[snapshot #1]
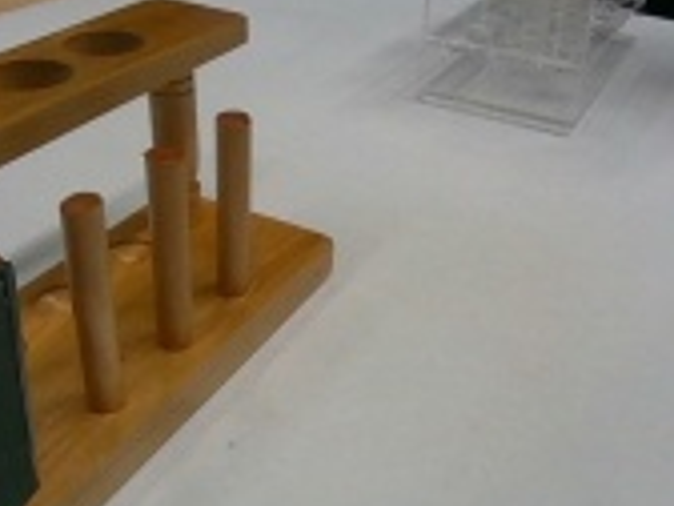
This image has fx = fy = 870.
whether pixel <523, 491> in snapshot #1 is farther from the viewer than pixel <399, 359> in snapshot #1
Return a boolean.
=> False
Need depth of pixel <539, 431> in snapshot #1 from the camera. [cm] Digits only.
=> 24.1
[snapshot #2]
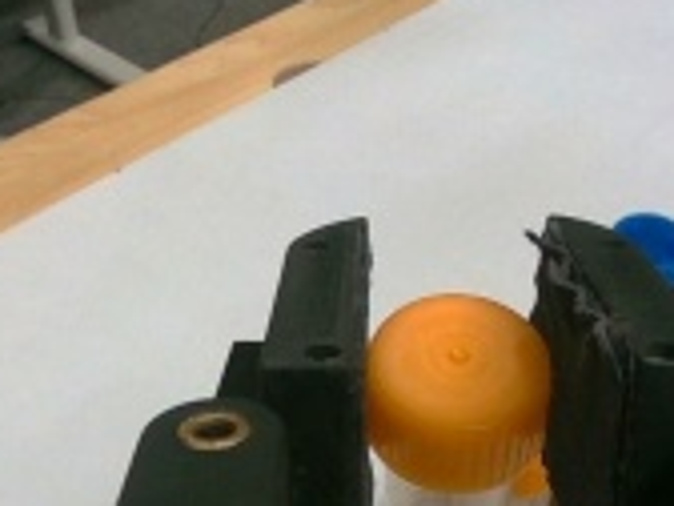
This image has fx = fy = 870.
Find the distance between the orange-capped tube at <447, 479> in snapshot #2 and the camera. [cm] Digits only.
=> 9.3
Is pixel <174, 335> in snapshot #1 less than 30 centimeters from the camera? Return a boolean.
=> True
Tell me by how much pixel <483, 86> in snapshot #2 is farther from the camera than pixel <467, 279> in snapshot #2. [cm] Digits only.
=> 12.3
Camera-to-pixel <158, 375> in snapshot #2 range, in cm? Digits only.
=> 31.7
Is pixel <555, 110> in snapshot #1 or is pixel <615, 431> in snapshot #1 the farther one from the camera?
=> pixel <555, 110> in snapshot #1
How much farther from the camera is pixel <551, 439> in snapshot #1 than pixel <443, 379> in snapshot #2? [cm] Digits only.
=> 14.7
